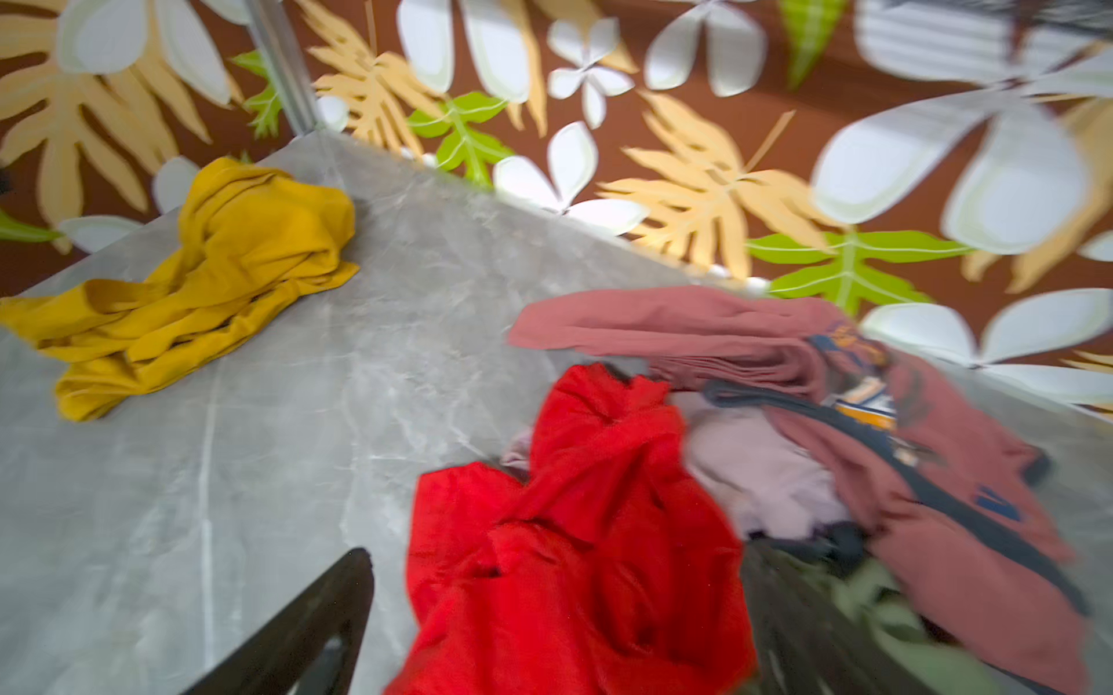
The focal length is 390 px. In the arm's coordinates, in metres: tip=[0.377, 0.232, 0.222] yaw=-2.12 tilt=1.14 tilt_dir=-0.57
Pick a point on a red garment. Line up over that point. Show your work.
Red garment: at (574, 582)
Spot straight below the gripper: (540, 625)
Offset right in the picture ≈ 0.017 m
Offset up in the picture ≈ 0.016 m
Picture right, in the arm's axes = (cos(yaw), sin(yaw)) = (cos(-2.12), sin(-2.12)) = (-0.522, -0.853)
Picture up, in the arm's axes = (-sin(yaw), cos(yaw)) = (0.853, -0.522)
Move = offset right × picture right + offset up × picture up = 0.017 × (-0.522, -0.853) + 0.016 × (0.853, -0.522) = (0.005, -0.023) m
Target = tip + move = (0.377, 0.232) + (0.005, -0.023) = (0.382, 0.209) m
Distance to move = √(0.005² + (-0.023)²) = 0.024 m
Lined up already (within 0.02 m)? 0.024 ≥ 0.02, so no
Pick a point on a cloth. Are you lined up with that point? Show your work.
Cloth: at (268, 230)
Spot straight below the gripper: (540, 625)
Offset right in the picture ≈ -0.264 m
Offset up in the picture ≈ 0.294 m
Picture right, in the arm's axes = (cos(yaw), sin(yaw)) = (cos(-2.12), sin(-2.12)) = (-0.522, -0.853)
Picture up, in the arm's axes = (-sin(yaw), cos(yaw)) = (0.853, -0.522)
Move = offset right × picture right + offset up × picture up = -0.264 × (-0.522, -0.853) + 0.294 × (0.853, -0.522) = (0.389, 0.072) m
Target = tip + move = (0.377, 0.232) + (0.389, 0.072) = (0.766, 0.304) m
Distance to move = √(0.389² + 0.072²) = 0.396 m
Lined up (within 0.02 m)? 0.396 ≥ 0.02, so no
